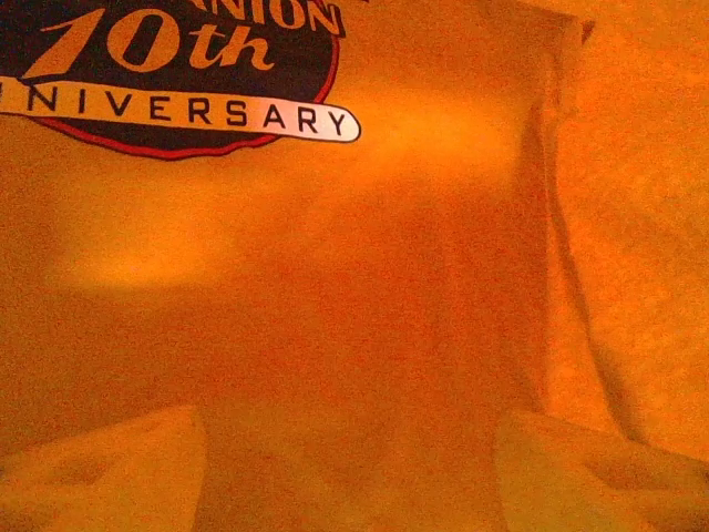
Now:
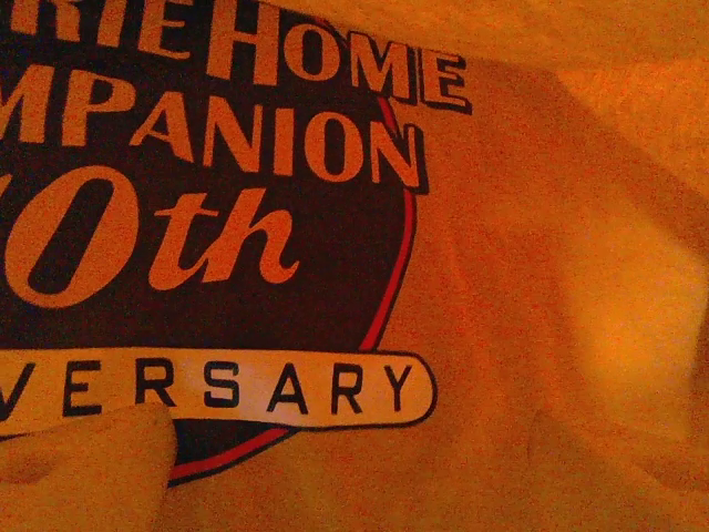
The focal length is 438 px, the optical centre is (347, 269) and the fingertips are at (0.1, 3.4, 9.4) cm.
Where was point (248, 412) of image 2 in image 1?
[252, 127]
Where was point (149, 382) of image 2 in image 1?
[195, 110]
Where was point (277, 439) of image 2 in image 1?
[270, 139]
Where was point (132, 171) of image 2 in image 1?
[172, 12]
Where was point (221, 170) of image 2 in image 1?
[223, 16]
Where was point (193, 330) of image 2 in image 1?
[217, 86]
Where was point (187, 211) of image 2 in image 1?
[207, 32]
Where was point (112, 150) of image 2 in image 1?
[159, 1]
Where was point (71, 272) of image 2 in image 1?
[145, 56]
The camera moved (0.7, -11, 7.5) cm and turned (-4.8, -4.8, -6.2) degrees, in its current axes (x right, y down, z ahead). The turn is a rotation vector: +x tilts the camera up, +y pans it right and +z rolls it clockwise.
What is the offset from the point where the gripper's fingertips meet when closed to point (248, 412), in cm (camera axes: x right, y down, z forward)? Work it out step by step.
Match in image 1: (252, 127)
Lens distortion: small
With the camera's turn undone = (252, 127) rotated by (4.8, 4.8, 6.2) degrees = (305, 80)
Shift in y = 80 - 412 = -332 px
Pixels from centre = 80 - 269 = -189 px
Depth = (focal length × move down - pixels from centre × move ahead) / shift = (438 × (-11) - (-189) × 7.5) / (-332) = (-4818 - (-1417.5)) / (-332) = -3400.5 / (-332) = 10.2 cm
Right of the camera = (x - centre x) × depth / focal length = (248 - 347) × 10.2 / 438 = -2.3 cm
Down from the camera = (y - centre y) × depth / focal length = (412 - 269) × 10.2 / 438 = 3.3 cm
From the fingertips = (right, down, depth) - fingertips = (-2.3, 3.3, 10.2) - (0.1, 3.4, 9.4) = (-2.4, -0.1, 0.8) cm
Would the fingertips close on that exact spot? maybe
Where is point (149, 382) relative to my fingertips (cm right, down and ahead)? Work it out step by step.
Match in image 1: (195, 110)
Lens distortion: small
With the camera's turn undone = (195, 110) rotated by (4.8, 4.8, 6.2) degrees = (250, 58)
Shift in y = 58 - 382 = -324 px
Pixels from centre = 58 - 269 = -211 px
Depth = (focal length × move down - pixels from centre × move ahead) / shift = (438 × (-11) - (-211) × 7.5) / (-324) = (-4818 - (-1582.5)) / (-324) = -3235.5 / (-324) = 10.0 cm
Right of the camera = (x - centre x) × depth / focal length = (149 - 347) × 10.0 / 438 = -4.5 cm
Down from the camera = (y - centre y) × depth / focal length = (382 - 269) × 10.0 / 438 = 2.6 cm
From the fingertips = (right, down, depth) - fingertips = (-4.5, 2.6, 10.0) - (0.1, 3.4, 9.4) = (-4.6, -0.8, 0.6) cm
Would the fingertips close on that exact spot? maybe
